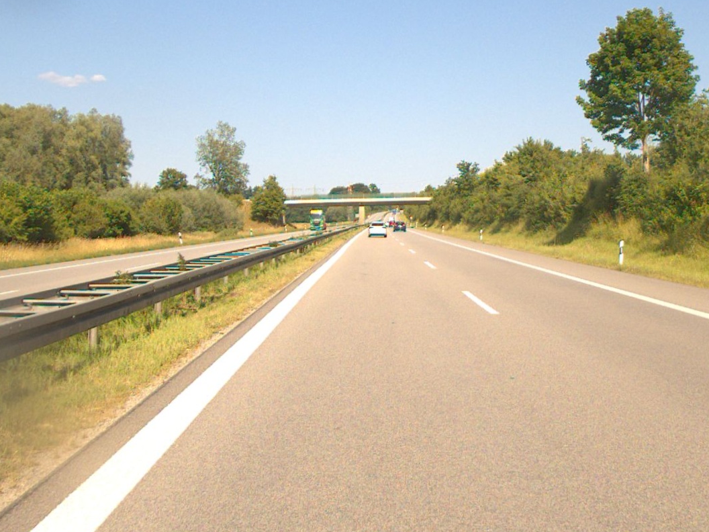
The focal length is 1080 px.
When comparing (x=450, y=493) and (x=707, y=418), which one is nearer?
(x=450, y=493)

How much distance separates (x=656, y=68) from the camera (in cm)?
5444

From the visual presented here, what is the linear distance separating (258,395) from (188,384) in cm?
96

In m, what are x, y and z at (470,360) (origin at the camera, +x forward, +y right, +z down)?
(12.17, 1.31, 1.01)

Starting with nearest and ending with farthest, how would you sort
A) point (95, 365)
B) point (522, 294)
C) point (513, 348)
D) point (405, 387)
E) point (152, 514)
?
point (152, 514)
point (405, 387)
point (95, 365)
point (513, 348)
point (522, 294)

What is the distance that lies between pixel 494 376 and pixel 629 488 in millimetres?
4409

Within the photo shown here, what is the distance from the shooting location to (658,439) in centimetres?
769

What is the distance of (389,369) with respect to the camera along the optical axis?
1131 cm

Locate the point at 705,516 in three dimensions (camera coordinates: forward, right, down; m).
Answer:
(5.71, 1.85, 1.26)

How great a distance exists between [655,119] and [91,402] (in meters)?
48.4

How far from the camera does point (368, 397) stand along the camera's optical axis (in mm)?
9639

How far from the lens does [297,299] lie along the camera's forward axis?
20.9 meters

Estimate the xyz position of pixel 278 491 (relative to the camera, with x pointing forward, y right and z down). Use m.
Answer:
(6.21, -0.43, 1.21)

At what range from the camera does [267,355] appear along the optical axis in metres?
12.5

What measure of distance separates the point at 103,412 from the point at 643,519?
15.2ft

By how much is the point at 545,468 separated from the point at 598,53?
161ft

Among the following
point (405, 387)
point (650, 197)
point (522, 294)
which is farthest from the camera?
point (650, 197)

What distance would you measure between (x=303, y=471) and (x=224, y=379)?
389 cm

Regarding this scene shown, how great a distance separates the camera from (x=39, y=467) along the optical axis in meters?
6.83

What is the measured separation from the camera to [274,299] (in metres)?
21.1

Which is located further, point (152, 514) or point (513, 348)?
point (513, 348)

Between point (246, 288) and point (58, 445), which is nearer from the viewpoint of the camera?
point (58, 445)

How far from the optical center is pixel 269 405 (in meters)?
9.06
